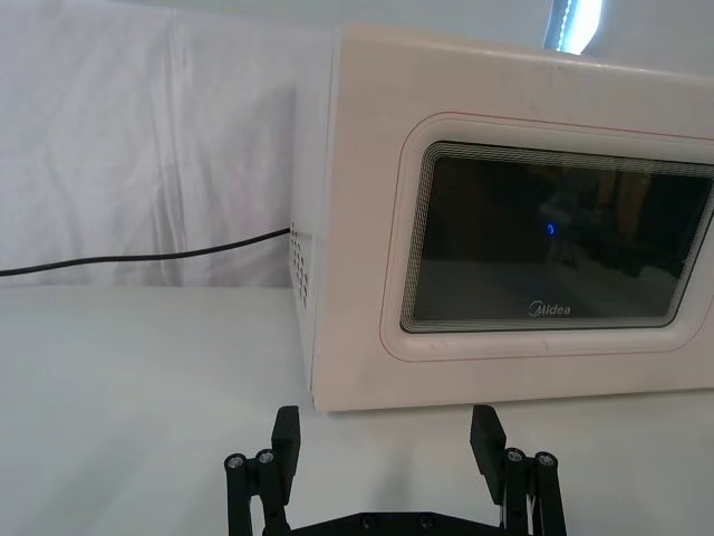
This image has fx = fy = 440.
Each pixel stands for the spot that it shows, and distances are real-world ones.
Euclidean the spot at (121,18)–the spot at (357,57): 397 mm
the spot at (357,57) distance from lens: 219 mm
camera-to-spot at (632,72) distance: 254 mm
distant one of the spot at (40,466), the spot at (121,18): the spot at (121,18)
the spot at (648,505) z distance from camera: 269 mm
